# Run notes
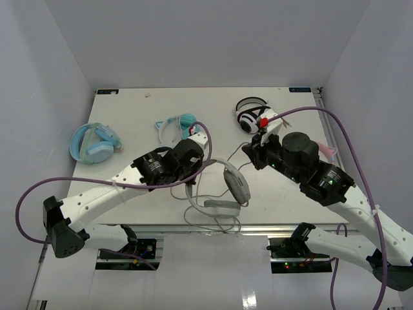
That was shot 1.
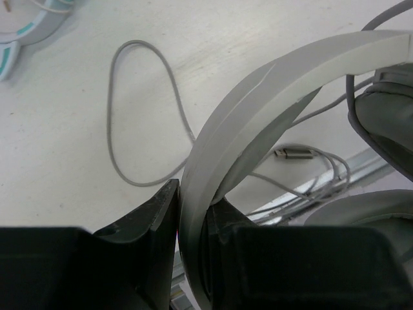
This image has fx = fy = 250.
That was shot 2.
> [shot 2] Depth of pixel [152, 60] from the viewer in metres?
0.311 m
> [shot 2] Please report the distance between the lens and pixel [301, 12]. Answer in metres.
0.307 m
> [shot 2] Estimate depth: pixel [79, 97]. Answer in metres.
0.315 m
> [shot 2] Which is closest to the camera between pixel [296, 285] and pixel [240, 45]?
Pixel [296, 285]
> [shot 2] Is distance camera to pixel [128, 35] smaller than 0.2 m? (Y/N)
N
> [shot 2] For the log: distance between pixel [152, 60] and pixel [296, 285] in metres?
0.320 m
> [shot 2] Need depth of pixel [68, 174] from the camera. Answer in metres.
0.330 m
